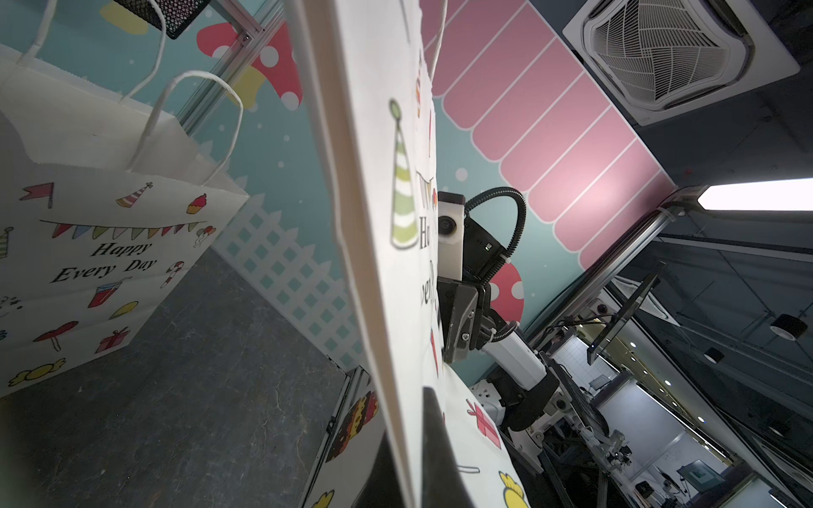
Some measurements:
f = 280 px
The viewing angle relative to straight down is 83°.
